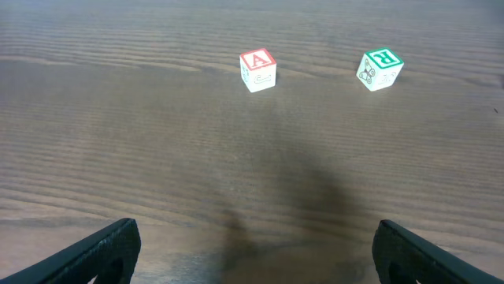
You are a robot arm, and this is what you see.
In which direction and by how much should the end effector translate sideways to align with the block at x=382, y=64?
right by 5.1 inches
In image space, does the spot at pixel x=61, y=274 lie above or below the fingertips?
below
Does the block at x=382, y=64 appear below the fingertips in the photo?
no
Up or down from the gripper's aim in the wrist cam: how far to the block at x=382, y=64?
up by 1.2 inches
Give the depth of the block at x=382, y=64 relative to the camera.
10.0 inches
